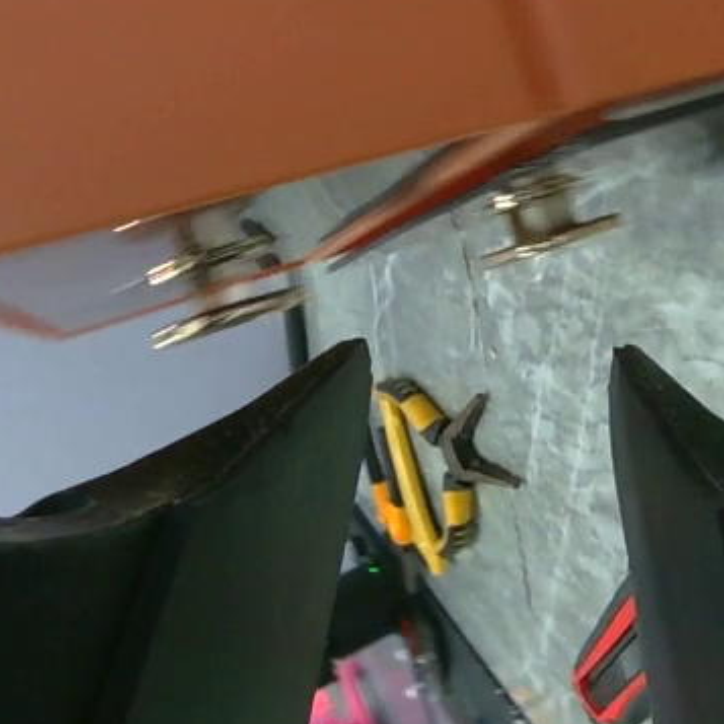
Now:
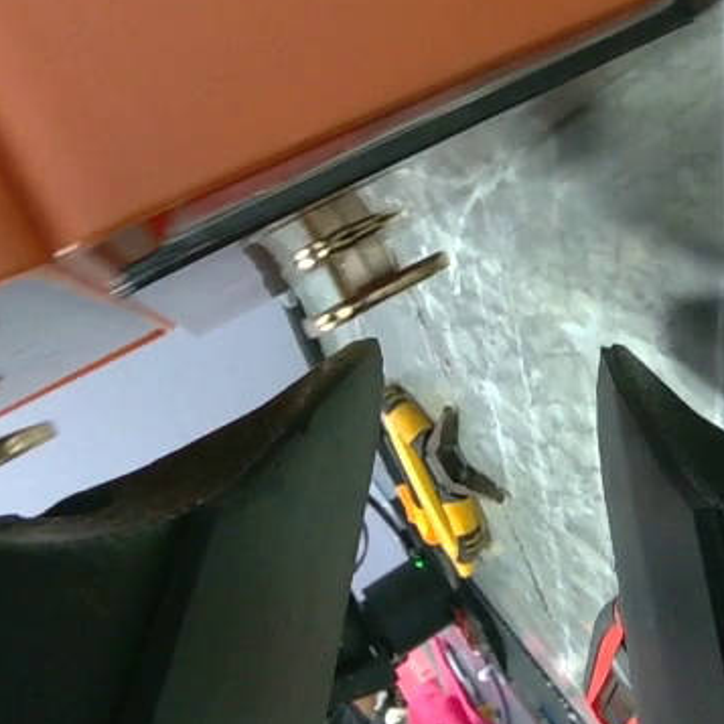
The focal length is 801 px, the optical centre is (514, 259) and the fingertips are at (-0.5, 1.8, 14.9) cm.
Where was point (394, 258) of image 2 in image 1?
[574, 213]
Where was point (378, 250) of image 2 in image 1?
[561, 205]
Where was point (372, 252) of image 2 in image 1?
[555, 206]
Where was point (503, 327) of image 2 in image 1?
[585, 311]
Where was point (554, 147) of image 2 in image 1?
[707, 149]
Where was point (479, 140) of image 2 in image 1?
[626, 141]
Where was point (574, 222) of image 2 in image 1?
[707, 212]
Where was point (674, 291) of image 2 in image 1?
out of view
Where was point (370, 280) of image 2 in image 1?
[547, 229]
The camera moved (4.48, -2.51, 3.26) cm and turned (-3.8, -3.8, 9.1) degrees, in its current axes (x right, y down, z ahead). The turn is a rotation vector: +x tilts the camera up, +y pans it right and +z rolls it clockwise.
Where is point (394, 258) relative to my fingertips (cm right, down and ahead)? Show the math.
Same point in image 1: (574, 213)
Lens distortion: small
With the camera's turn undone = (574, 213) rotated by (3.8, 3.8, -9.1) degrees = (616, 146)
Parallax in x = 616 − 394 = 222 px
Pixels from centre = 616 − 514 = 102 px
Depth = (focal length × move right − pixels from centre × move ahead) ÷ parallax = (801 × 4.48 − 102 × 3.26) ÷ 222 = (3588.48 − 332.52) ÷ 222 = 3255.96 ÷ 222 = 14.7 cm
Right of the camera = (x − centre x) × depth ÷ focal length = (394 − 514) × 14.7 ÷ 801 = -2.2 cm
Down from the camera = (y − centre y) × depth ÷ focal length = (258 − 259) × 14.7 ÷ 801 = 0.0 cm
Offset = (right, down, depth) − fingertips = (-2.2, 0.0, 14.7) − (-0.5, 1.8, 14.9) = (-1.7, -1.8, -0.2) cm
Between the fingers? maybe
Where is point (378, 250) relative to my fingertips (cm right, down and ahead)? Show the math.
Same point in image 1: (561, 205)
Lens distortion: small
With the camera's turn undone = (561, 205) rotated by (3.8, 3.8, -9.1) degrees = (601, 140)
Parallax in x = 601 − 378 = 223 px
Pixels from centre = 601 − 514 = 87 px
Depth = (focal length × move right − pixels from centre × move ahead) ÷ parallax = (801 × 4.48 − 87 × 3.26) ÷ 223 = (3588.48 − 283.62) ÷ 223 = 3304.86 ÷ 223 = 14.8 cm
Right of the camera = (x − centre x) × depth ÷ focal length = (378 − 514) × 14.8 ÷ 801 = -2.5 cm
Down from the camera = (y − centre y) × depth ÷ focal length = (250 − 259) × 14.8 ÷ 801 = -0.2 cm
Offset = (right, down, depth) − fingertips = (-2.5, -0.2, 14.8) − (-0.5, 1.8, 14.9) = (-2.0, -2.0, -0.1) cm
Between the fingers? maybe
